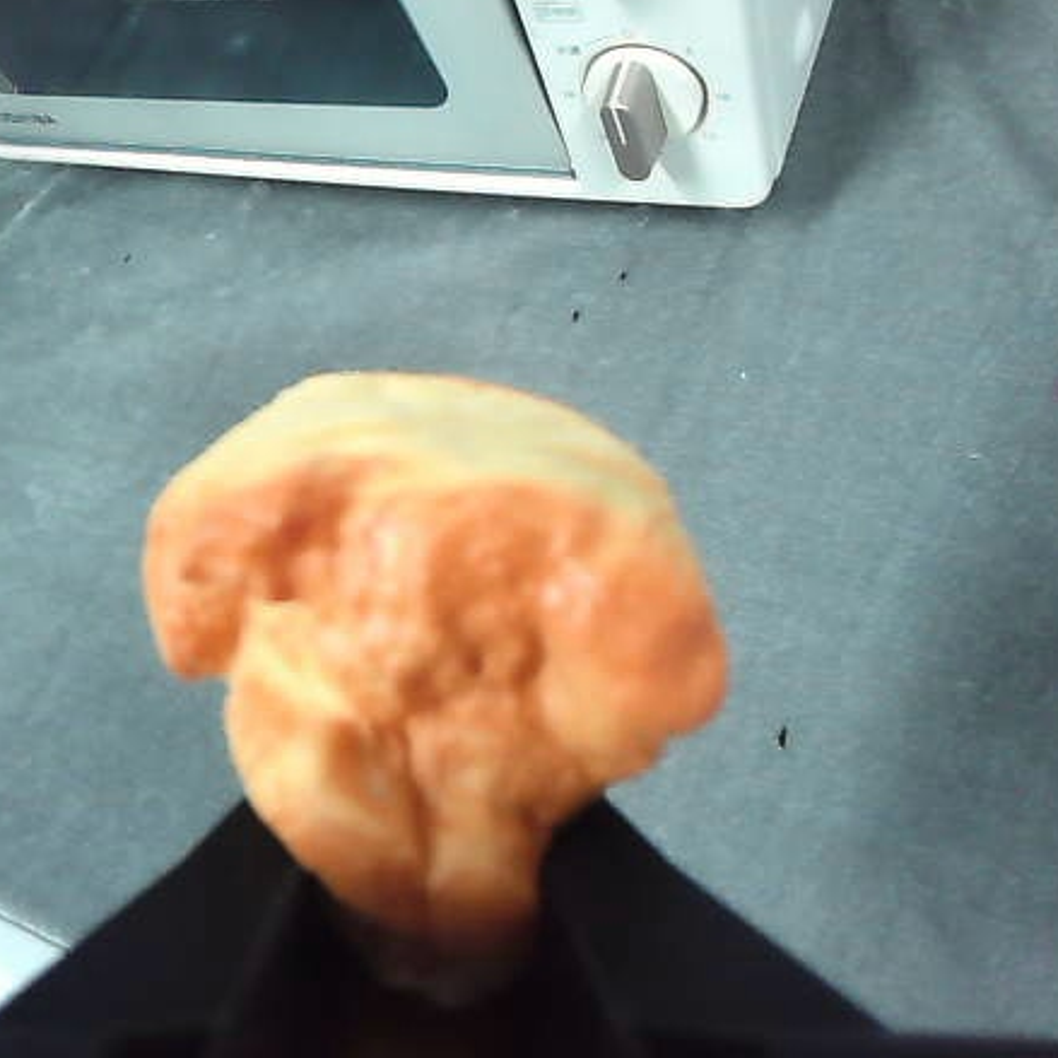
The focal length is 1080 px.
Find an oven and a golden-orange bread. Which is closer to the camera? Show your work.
Oven: pixel (688, 25), depth ≈ 29.4 cm
Golden-orange bread: pixel (435, 627), depth ≈ 8.1 cm
Compare the depths: 8.1 < 29.4
Answer: golden-orange bread
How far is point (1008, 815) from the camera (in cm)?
27.8
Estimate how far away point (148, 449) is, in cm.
43.6
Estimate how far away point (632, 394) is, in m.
0.370
